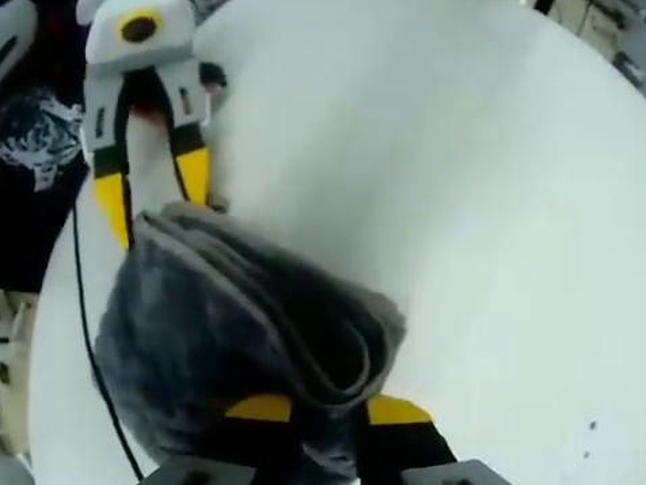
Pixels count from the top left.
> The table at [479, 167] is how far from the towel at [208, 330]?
0.207 meters.
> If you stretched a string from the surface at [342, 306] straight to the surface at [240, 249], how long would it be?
0.064 meters.
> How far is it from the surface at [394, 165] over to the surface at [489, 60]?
0.171 meters.
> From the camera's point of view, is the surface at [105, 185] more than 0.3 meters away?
No.
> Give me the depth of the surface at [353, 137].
0.203 meters.
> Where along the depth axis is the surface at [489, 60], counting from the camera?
0.207 meters.
